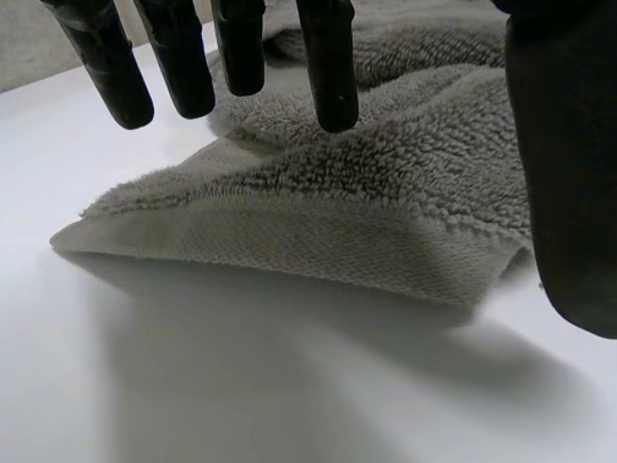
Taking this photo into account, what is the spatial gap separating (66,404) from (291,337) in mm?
92

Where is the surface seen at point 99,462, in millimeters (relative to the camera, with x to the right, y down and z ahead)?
(-73, 81, 171)

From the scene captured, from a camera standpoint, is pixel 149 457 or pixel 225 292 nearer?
pixel 149 457

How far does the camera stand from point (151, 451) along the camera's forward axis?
0.17 meters

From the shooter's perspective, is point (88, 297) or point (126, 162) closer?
point (88, 297)

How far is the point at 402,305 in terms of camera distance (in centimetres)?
20.2

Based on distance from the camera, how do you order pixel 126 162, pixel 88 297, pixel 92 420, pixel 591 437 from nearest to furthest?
pixel 591 437, pixel 92 420, pixel 88 297, pixel 126 162

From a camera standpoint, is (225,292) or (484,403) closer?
(484,403)

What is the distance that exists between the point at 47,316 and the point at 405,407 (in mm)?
174

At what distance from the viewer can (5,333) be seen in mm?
231

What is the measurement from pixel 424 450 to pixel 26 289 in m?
0.21

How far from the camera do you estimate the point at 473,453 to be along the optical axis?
5.93 inches

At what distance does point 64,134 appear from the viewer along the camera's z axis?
1.366 ft

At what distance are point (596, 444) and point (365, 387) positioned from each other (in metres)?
0.08

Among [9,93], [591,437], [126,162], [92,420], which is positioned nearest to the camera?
[591,437]

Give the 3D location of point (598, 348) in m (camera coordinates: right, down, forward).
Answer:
(0.107, 0.043, 0.172)

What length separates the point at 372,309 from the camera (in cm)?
20.3

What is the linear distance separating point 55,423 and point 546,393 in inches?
7.17

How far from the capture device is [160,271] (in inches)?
9.63

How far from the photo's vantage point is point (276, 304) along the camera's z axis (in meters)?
0.21

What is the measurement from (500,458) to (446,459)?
0.02m

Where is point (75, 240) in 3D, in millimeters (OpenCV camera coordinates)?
(-129, 5, 271)

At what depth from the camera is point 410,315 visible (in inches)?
7.76
